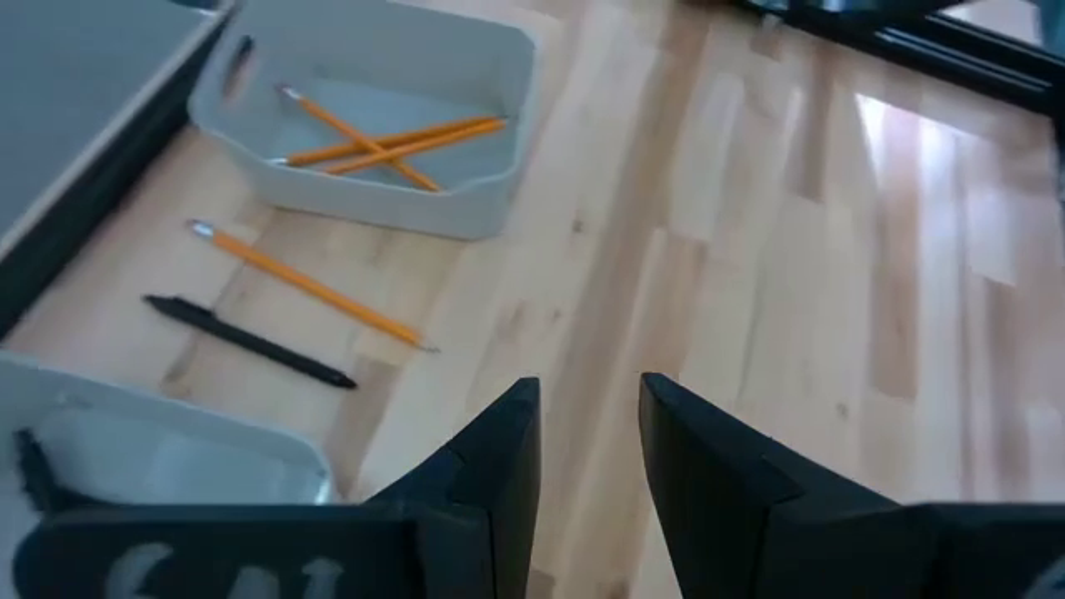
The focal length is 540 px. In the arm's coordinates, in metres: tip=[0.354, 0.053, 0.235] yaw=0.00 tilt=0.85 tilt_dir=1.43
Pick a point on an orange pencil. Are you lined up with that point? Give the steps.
Orange pencil: pixel (486, 127)
Spot straight below the gripper: (492, 523)
Offset right in the image ≈ -0.019 m
Offset up in the image ≈ 0.286 m
Image right, in the arm's axes = (cos(yaw), sin(yaw)) = (cos(0.00), sin(0.00)) = (1.000, 0.000)
Image up, in the arm's axes = (-sin(yaw), cos(yaw)) = (0.000, 1.000)
Move = offset right · image right + offset up · image up = -0.019 · (1.000, 0.000) + 0.286 · (0.000, 1.000) = (-0.019, 0.286) m
Target = tip + move = (0.354, 0.053) + (-0.019, 0.286) = (0.335, 0.339) m
Distance to move = √((-0.019)² + 0.286²) = 0.287 m
Lined up (within 0.02 m)? 0.287 ≥ 0.02, so no
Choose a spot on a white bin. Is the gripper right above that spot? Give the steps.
White bin: pixel (405, 67)
Spot straight below the gripper: (492, 523)
Offset right in the image ≈ -0.084 m
Offset up in the image ≈ 0.318 m
Image right, in the arm's axes = (cos(yaw), sin(yaw)) = (cos(0.00), sin(0.00)) = (1.000, 0.000)
Image up, in the arm's axes = (-sin(yaw), cos(yaw)) = (0.000, 1.000)
Move = offset right · image right + offset up · image up = -0.084 · (1.000, 0.000) + 0.318 · (0.000, 1.000) = (-0.084, 0.318) m
Target = tip + move = (0.354, 0.053) + (-0.084, 0.318) = (0.270, 0.371) m
Distance to move = √((-0.084)² + 0.318²) = 0.329 m
Lined up (within 0.02 m)? 0.329 ≥ 0.02, so no
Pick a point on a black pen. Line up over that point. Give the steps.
Black pen: pixel (178, 308)
Spot straight below the gripper: (492, 523)
Offset right in the image ≈ -0.203 m
Offset up in the image ≈ 0.121 m
Image right, in the arm's axes = (cos(yaw), sin(yaw)) = (cos(0.00), sin(0.00)) = (1.000, 0.000)
Image up, in the arm's axes = (-sin(yaw), cos(yaw)) = (0.000, 1.000)
Move = offset right · image right + offset up · image up = -0.203 · (1.000, 0.000) + 0.121 · (0.000, 1.000) = (-0.203, 0.121) m
Target = tip + move = (0.354, 0.053) + (-0.203, 0.121) = (0.151, 0.174) m
Distance to move = √((-0.203)² + 0.121²) = 0.236 m
Lined up to begin with (within 0.02 m)? 0.236 ≥ 0.02, so no
